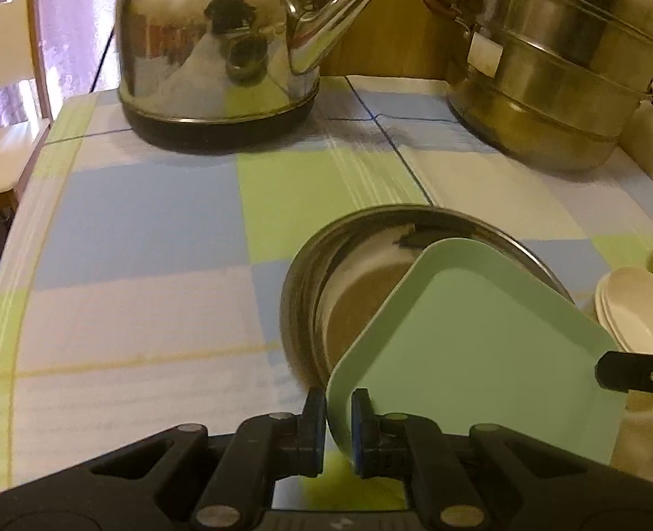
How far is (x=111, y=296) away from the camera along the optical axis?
266mm

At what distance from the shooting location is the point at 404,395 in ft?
0.57

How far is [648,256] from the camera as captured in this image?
0.38 m

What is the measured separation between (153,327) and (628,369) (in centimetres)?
27.8

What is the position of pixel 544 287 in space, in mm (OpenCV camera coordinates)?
(115, 10, 197)

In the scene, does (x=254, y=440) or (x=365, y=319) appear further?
(x=365, y=319)

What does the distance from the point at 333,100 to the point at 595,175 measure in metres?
0.37

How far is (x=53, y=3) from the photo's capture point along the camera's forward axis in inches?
34.96

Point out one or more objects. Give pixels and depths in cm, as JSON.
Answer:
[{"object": "kettle", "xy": [218, 37], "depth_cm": 31.5}, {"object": "green square plate", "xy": [469, 355], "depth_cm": 18.4}, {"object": "stacked steamer pot", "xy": [558, 70], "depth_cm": 35.9}, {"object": "table", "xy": [139, 277], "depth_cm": 28.1}]

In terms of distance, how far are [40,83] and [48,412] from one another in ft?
4.22

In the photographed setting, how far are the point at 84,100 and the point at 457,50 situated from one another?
0.48 metres

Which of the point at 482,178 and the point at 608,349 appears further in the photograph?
the point at 482,178

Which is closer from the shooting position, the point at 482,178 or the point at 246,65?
the point at 246,65

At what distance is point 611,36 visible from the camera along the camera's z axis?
310 millimetres

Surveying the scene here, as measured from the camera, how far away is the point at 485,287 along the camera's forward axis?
0.20 m

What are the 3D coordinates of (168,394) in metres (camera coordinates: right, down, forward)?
(-0.094, 0.075, 0.226)

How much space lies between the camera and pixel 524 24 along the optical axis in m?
0.35

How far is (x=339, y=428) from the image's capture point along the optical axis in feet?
0.52
